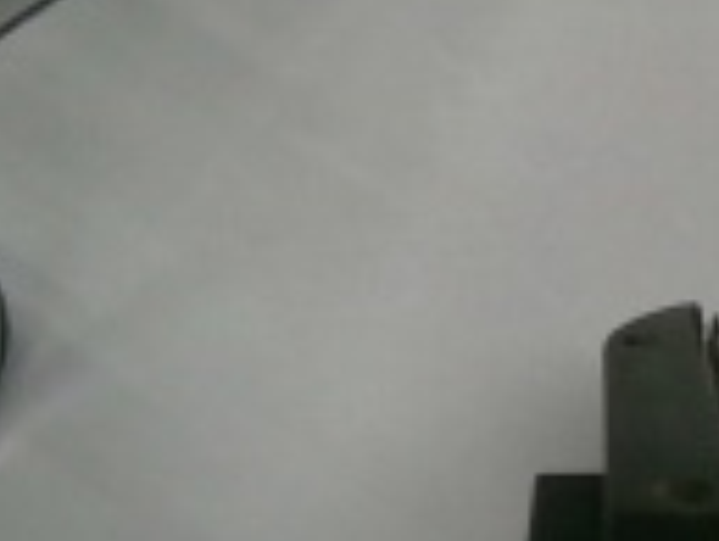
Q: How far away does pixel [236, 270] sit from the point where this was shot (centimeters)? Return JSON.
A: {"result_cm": 13.2}
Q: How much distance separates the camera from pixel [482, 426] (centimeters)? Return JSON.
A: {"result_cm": 12.0}
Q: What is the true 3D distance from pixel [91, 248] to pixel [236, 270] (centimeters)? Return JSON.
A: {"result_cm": 1.6}
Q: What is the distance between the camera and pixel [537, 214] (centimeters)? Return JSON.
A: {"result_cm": 12.7}
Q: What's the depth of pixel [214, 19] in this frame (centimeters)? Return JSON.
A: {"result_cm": 14.4}
